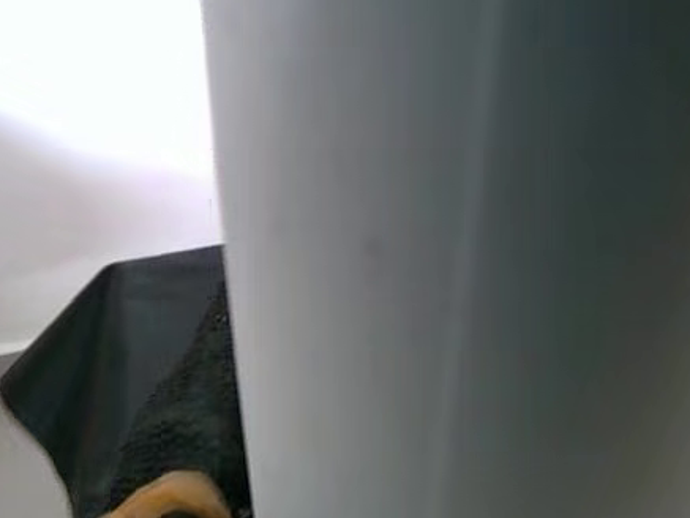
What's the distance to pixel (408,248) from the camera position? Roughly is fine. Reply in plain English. Estimated at 4cm.
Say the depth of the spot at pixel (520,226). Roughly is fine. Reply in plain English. The spot at pixel (520,226) sits about 4cm away.
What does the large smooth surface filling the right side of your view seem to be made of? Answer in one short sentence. It seems to be made of smooth metal.
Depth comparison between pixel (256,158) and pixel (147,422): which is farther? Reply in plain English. My answer is pixel (147,422).
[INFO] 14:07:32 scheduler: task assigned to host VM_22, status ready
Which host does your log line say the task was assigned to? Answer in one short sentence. The task was assigned to host VM_22.
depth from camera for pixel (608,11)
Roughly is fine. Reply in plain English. Roughly 3cm.
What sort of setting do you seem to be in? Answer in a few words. Indoors, near a pale wall
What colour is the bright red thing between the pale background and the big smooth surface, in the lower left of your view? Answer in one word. Black
